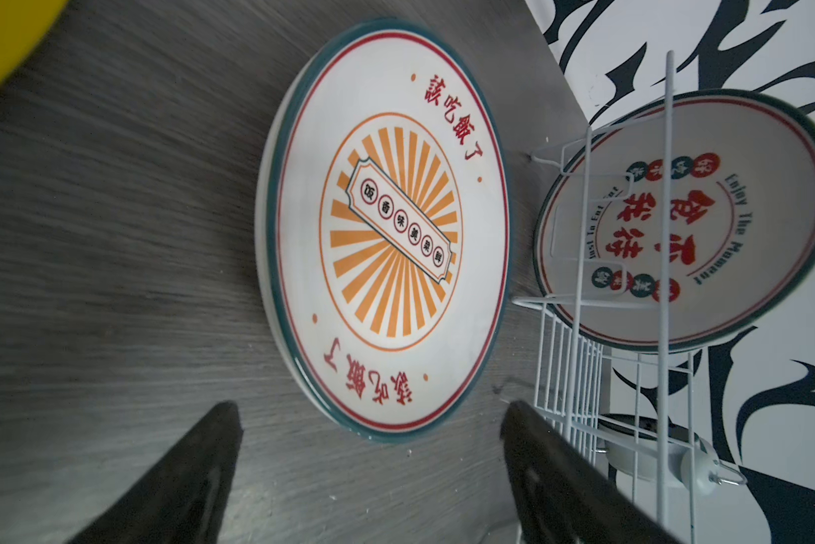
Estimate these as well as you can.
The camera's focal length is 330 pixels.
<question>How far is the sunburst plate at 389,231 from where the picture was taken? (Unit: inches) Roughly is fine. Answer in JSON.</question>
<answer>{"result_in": 7}</answer>
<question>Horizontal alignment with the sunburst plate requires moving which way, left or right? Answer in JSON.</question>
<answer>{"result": "right"}</answer>
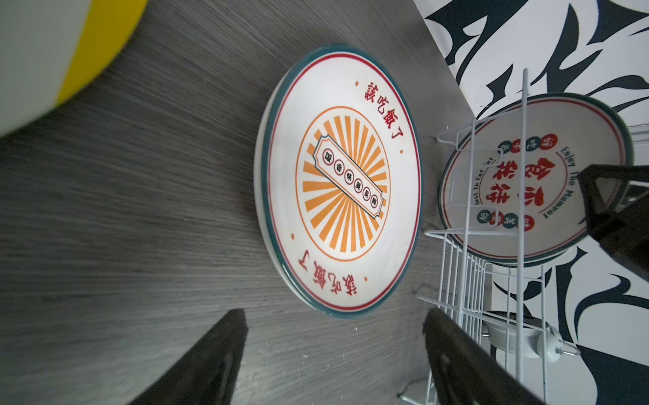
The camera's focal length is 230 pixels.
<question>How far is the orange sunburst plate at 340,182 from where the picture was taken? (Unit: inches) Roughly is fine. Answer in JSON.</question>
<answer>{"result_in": 8}</answer>
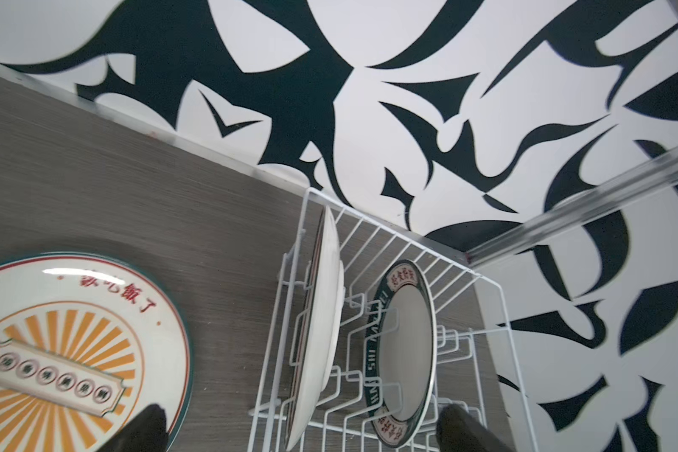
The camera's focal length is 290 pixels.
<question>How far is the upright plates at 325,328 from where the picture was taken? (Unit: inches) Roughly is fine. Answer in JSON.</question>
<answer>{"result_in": 7}</answer>
